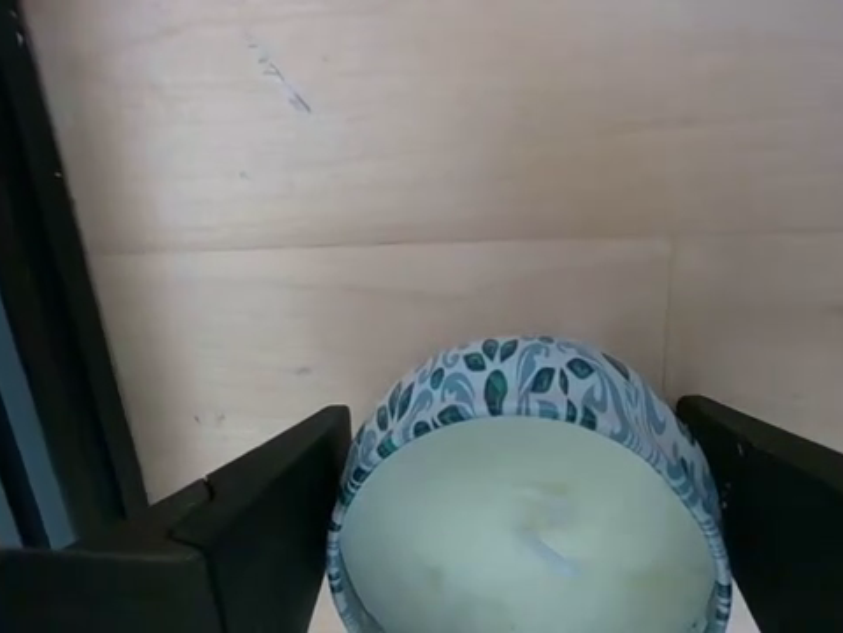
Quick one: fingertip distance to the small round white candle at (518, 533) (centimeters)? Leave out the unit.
2.6
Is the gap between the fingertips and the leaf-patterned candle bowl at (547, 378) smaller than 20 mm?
no
